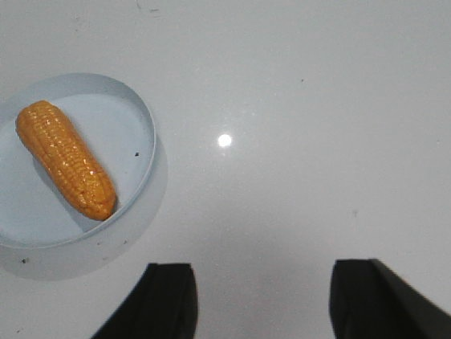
Query: How wide does the corn located at x=45, y=130 measure? Reply in plain English.
Result: Side to side, the width of the corn located at x=45, y=130 is about 0.038 meters.
Query: How far into the scene is the corn located at x=45, y=130, counting from the camera? Reply in plain English.
Result: Looking through the camera, the corn located at x=45, y=130 is about 0.348 meters away.
Query: Need depth of the plate located at x=106, y=110 from the camera. Reply in plain English.
Result: The plate located at x=106, y=110 lies at roughly 0.407 meters from the camera.
